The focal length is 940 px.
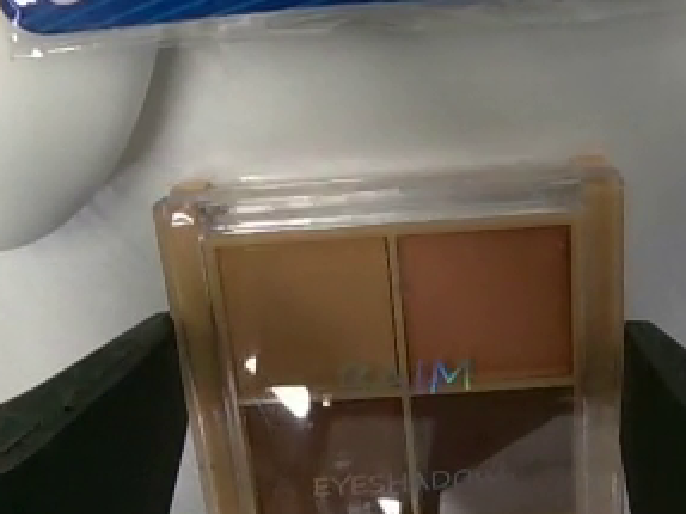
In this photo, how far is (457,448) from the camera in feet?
0.488

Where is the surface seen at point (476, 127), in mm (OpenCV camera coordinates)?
(20, -19, 139)

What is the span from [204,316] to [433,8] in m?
0.057

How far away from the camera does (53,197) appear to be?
134 millimetres

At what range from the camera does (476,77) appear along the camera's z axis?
0.445 feet

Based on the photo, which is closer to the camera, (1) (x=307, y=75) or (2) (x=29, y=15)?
(2) (x=29, y=15)

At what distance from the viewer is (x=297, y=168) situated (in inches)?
5.65

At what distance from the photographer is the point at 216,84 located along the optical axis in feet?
0.457

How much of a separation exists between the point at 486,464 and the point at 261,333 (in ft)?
0.135

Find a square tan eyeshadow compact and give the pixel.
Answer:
(402, 369)

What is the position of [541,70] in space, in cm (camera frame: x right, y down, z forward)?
(2.9, -2.7, 13.4)

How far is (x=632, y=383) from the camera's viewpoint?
12.8cm

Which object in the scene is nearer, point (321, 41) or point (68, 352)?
point (321, 41)

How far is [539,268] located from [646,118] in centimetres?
2.8

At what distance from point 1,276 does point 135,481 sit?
5.0cm

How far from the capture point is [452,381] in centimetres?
14.4

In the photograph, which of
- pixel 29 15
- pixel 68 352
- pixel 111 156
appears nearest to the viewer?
pixel 29 15

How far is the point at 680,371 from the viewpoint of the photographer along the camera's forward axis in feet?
0.369
